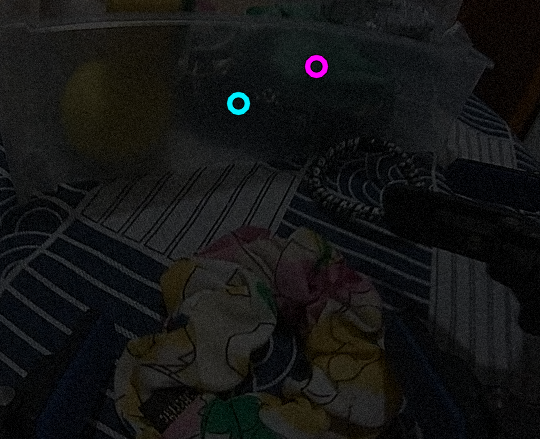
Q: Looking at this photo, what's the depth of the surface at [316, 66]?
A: 15.7 centimeters
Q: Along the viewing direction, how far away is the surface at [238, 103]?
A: 15.7 centimeters
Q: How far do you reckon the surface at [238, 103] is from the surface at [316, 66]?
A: 3.7 centimeters
